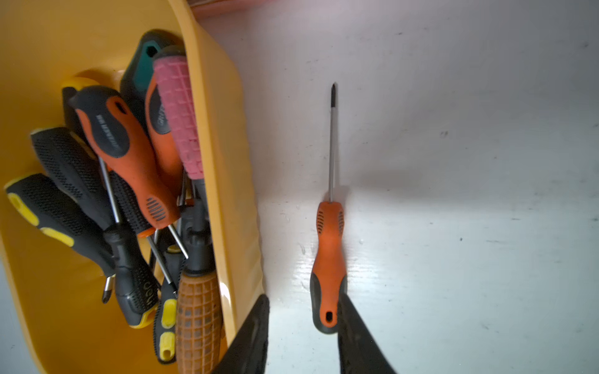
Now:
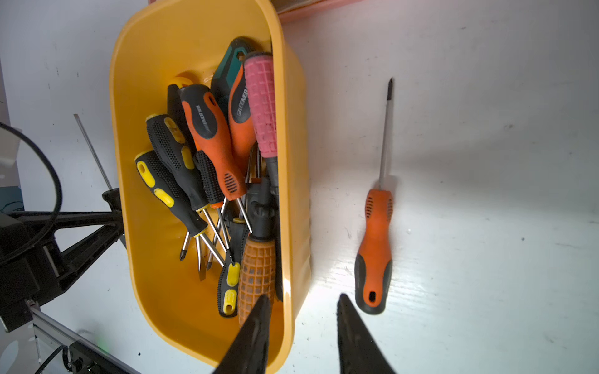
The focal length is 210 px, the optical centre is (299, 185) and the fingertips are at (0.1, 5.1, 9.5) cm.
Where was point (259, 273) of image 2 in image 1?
[197, 313]
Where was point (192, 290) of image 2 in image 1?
[120, 338]
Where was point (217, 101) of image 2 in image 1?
[131, 107]
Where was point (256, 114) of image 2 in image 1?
[176, 129]
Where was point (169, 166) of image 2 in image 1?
[69, 193]
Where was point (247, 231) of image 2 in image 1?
[184, 262]
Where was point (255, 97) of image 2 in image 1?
[171, 108]
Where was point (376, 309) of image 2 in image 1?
[333, 329]
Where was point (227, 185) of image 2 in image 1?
[151, 212]
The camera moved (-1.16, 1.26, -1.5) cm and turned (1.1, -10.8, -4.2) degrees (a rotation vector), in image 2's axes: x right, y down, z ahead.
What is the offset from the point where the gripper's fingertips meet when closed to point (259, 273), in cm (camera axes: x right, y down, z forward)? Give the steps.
Match in image 1: (197, 313)
Lens distortion: small
Without the rotation = (197, 313) rotated by (-1.1, 10.8, 4.2) degrees = (233, 303)
Disparity in y = 303 − 273 = 30 px
Pixels from centre = 303 − 185 = 118 px
Depth = (focal length × move down − pixels from centre × move ahead) ÷ disparity = (210 × 1.26 − 118 × (-1.5)) ÷ 30 = (264.6 − (-177)) ÷ 30 = 441.6 ÷ 30 = 14.7 cm
Right of the camera ≈ -2.8 cm
Down from the camera ≈ 5.7 cm
Offset = (right, down, depth) − fingertips = (-2.8, 5.7, 14.7) − (0.1, 5.1, 9.5) = (-2.9, 0.6, 5.2) cm
Is that point where the fingertips would close? no
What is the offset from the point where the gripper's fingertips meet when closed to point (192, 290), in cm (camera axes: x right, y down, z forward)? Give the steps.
Match in image 1: (120, 338)
Lens distortion: small, but non-square pixels can throw off triangulation
Estimated depth ≈ 20.9 cm
Right of the camera ≈ -10.7 cm
Down from the camera ≈ 9.8 cm
Offset = (right, down, depth) − fingertips = (-10.7, 9.8, 20.9) − (0.1, 5.1, 9.5) = (-10.8, 4.7, 11.4) cm
Is that point where the fingertips would close? no
